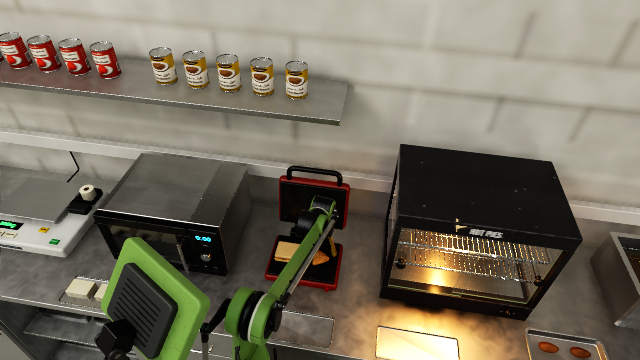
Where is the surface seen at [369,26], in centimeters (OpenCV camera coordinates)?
(16.5, -51.2, 136.2)

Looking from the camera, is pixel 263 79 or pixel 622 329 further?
pixel 622 329

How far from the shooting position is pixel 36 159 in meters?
2.092

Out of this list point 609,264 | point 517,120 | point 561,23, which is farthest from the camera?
point 609,264

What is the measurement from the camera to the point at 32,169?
2.151 meters

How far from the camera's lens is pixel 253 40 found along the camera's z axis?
146.3 centimetres

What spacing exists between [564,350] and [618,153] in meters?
0.756

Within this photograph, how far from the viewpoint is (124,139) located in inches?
74.61

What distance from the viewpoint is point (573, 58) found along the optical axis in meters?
1.323

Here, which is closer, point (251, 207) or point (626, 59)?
point (626, 59)

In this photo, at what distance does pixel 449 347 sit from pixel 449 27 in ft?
3.673

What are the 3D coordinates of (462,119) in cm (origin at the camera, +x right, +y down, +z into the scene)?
(53.6, -22.8, 153.7)

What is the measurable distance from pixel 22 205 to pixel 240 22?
1312 millimetres

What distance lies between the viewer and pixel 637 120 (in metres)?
1.426

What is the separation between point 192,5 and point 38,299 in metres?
1.269

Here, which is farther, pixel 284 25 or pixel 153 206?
pixel 153 206

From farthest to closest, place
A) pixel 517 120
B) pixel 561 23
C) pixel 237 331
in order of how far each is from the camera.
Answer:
1. pixel 517 120
2. pixel 561 23
3. pixel 237 331

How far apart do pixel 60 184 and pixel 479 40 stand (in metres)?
1.914

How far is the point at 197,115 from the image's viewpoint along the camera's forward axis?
1.731 metres

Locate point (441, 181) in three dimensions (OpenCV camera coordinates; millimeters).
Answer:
(421, 5, 1414)

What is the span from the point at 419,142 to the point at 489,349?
814 mm

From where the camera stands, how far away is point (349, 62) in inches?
57.44

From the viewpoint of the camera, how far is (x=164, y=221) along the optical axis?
1.527m
